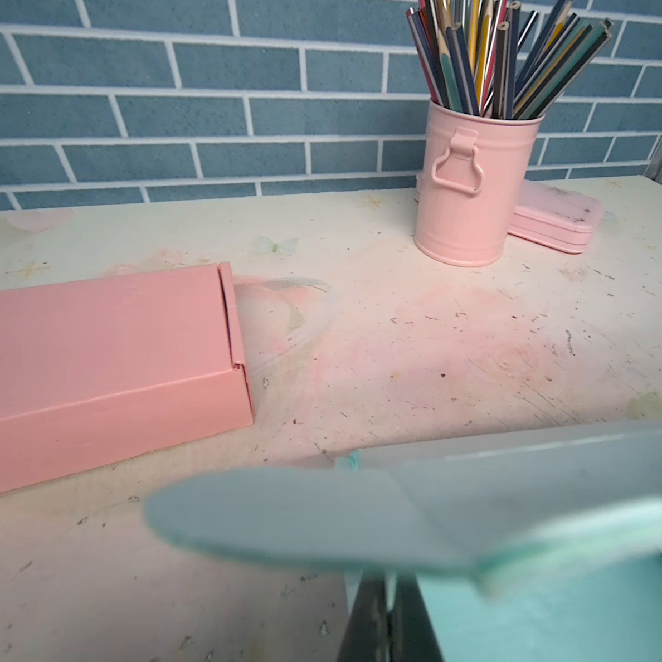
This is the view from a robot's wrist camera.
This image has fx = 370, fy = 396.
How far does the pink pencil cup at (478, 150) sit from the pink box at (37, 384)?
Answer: The pink box at (37, 384) and the pink pencil cup at (478, 150) are 313 millimetres apart.
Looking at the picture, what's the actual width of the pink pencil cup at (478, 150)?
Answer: A gripper closing on the pink pencil cup at (478, 150) needs an opening of about 86 millimetres.
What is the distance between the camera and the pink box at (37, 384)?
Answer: From where the picture was taken, the pink box at (37, 384) is about 176 millimetres away.
